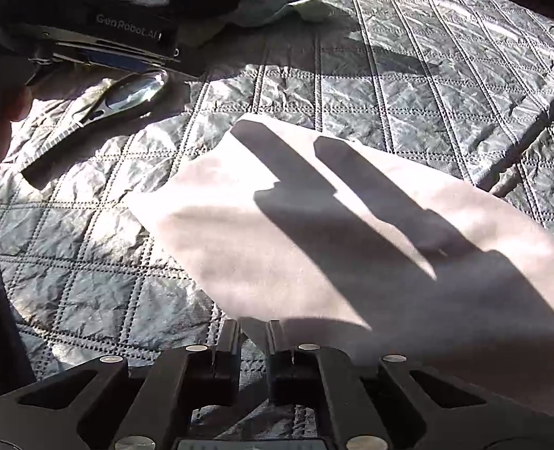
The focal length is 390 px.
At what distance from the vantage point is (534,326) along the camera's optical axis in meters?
0.14

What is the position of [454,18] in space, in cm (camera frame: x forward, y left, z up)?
(39.3, -21.7, 25.0)

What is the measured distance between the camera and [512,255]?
0.16 m

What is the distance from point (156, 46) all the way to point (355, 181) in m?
0.12

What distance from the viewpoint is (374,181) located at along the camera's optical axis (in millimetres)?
204

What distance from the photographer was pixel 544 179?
235mm

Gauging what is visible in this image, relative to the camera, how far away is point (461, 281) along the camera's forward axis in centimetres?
16.2

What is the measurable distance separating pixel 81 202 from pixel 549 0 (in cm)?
118.6

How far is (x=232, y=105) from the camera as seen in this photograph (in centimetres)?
30.9

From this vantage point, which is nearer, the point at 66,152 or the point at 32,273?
the point at 32,273

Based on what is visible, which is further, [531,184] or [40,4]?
[531,184]

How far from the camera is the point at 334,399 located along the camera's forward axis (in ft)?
0.23

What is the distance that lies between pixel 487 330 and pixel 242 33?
374mm

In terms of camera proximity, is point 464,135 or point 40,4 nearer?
point 40,4

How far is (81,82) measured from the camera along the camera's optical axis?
0.38 metres

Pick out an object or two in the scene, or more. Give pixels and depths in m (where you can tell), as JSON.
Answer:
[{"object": "pale pink garment", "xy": [386, 245], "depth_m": 0.180}, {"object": "magnifying glass", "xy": [127, 98]}, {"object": "grey quilted bed cover", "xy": [489, 59], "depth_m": 0.333}]

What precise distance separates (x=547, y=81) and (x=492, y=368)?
0.32 metres

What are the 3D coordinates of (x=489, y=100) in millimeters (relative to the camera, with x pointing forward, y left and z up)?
(293, -184, 109)
